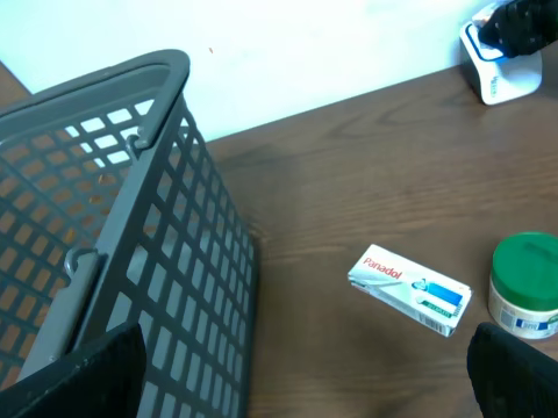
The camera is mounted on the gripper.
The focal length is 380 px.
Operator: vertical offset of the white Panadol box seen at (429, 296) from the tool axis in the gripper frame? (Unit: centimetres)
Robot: You'd move 17.2 centimetres down.
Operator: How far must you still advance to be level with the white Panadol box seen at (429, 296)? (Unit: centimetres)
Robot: Close to 22.9 centimetres.
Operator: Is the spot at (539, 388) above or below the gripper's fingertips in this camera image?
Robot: The spot at (539, 388) appears below the gripper's fingertips in the camera image.
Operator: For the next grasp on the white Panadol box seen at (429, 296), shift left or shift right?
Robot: The answer is right.
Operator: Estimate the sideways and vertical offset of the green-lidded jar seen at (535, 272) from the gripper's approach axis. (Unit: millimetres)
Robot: Shift 187 millimetres right and 110 millimetres down.
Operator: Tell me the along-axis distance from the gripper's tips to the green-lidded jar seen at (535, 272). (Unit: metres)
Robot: The green-lidded jar seen at (535, 272): 0.183 metres.
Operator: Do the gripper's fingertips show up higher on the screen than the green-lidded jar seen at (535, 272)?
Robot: No.
